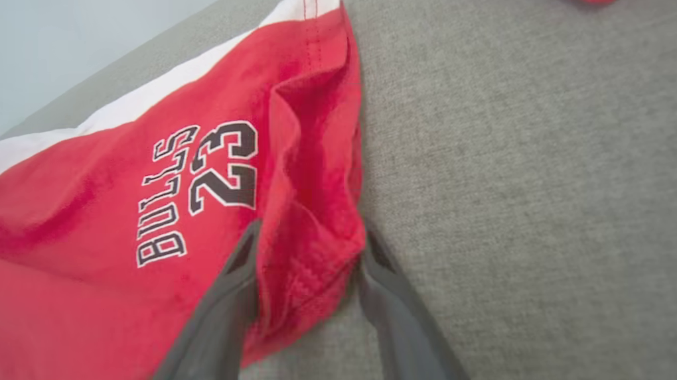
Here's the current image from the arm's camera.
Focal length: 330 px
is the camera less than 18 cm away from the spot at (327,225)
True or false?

True

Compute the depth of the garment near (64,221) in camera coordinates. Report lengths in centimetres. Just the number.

16.1

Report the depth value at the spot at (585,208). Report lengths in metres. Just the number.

0.090

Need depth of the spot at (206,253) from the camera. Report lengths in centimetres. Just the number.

11.6

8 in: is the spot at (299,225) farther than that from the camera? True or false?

False

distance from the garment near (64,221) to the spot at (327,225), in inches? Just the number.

5.9

